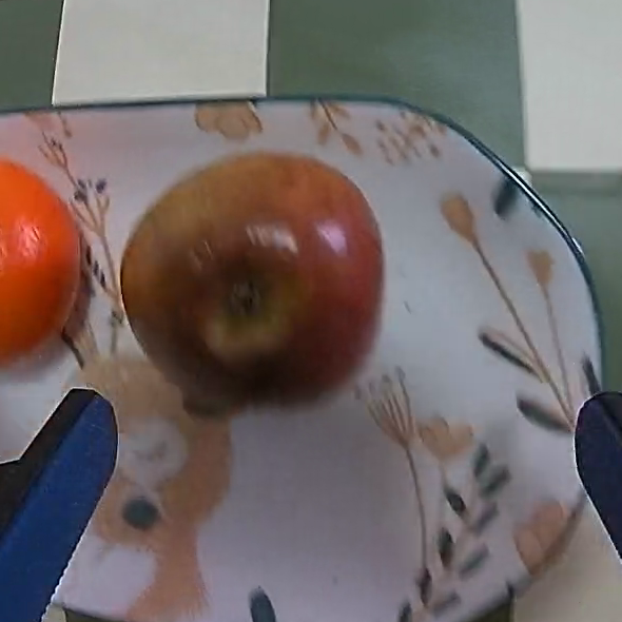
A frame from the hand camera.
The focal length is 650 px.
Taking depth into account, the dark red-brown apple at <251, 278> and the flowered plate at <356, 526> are 9 cm apart.
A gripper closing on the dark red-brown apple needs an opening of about 6 cm.
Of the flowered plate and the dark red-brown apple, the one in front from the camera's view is the dark red-brown apple.
